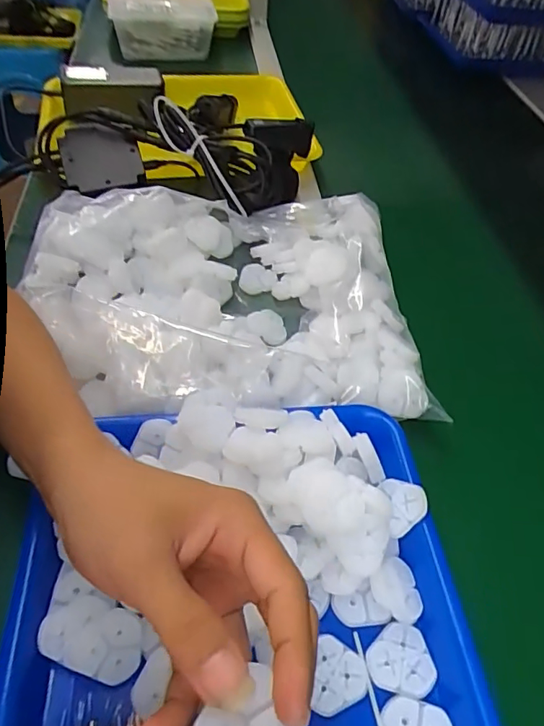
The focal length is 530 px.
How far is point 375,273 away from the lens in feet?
1.686

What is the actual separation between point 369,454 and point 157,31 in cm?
83.6

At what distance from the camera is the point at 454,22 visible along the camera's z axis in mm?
949

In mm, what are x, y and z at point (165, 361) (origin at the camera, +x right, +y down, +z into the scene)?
(-77, -1, 384)

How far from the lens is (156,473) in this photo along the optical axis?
23.8cm

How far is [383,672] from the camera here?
0.963 ft

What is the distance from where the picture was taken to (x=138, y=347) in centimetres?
38.5

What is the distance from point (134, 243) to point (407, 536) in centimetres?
37.8

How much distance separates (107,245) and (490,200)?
80.9 centimetres

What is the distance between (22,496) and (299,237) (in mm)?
329

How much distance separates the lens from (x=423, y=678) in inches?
11.52

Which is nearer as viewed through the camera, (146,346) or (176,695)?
(176,695)

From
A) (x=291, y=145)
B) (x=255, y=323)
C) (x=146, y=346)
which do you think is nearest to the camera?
(x=146, y=346)

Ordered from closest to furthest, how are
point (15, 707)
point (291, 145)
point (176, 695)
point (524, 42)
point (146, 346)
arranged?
1. point (176, 695)
2. point (15, 707)
3. point (146, 346)
4. point (291, 145)
5. point (524, 42)

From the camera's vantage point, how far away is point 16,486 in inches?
14.33

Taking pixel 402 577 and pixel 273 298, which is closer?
pixel 402 577

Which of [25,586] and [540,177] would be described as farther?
[540,177]

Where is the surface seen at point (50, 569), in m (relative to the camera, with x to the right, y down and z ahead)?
(-0.130, 0.121, 0.310)

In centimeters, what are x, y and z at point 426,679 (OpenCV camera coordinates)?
(8.5, 17.5, 29.2)

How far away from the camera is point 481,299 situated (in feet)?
2.453

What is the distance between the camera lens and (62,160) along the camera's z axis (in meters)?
0.542

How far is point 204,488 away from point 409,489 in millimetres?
162

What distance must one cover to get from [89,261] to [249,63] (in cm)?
71.5
